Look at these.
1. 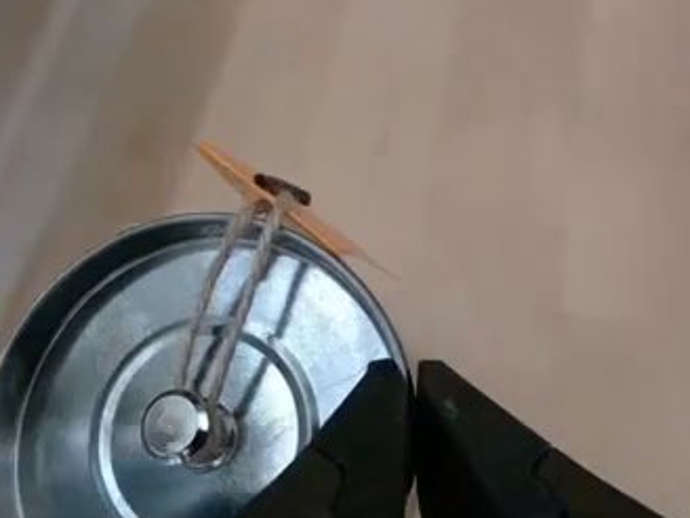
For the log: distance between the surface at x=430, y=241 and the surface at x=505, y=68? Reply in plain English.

Roughly 0.076 m in a straight line.

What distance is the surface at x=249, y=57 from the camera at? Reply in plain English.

The surface at x=249, y=57 sits about 0.286 m away.

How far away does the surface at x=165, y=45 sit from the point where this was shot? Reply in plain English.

The camera is 0.299 m from the surface at x=165, y=45.

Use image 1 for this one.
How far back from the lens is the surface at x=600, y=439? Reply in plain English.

Approximately 0.195 m.

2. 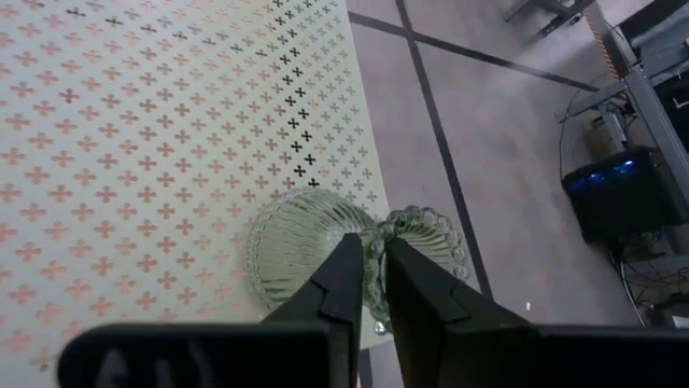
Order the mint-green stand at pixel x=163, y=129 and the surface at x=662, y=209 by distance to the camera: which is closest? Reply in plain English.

The mint-green stand at pixel x=163, y=129 is nearer.

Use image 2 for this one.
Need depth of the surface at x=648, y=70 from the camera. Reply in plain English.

Looks like 2.473 m.

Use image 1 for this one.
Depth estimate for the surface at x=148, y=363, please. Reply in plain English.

0.117 m.

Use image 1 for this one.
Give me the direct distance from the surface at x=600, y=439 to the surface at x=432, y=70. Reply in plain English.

Somewhere around 0.147 m.

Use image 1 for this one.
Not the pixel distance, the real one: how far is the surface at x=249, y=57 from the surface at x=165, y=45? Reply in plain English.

Best guess: 0.042 m.

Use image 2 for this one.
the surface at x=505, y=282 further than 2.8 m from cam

no

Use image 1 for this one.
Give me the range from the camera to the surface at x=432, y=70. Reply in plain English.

It's 0.263 m away.

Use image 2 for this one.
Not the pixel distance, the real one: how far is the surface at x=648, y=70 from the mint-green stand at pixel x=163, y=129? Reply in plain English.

I get 3.339 m.

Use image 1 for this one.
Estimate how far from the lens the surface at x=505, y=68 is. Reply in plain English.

Its depth is about 0.257 m.

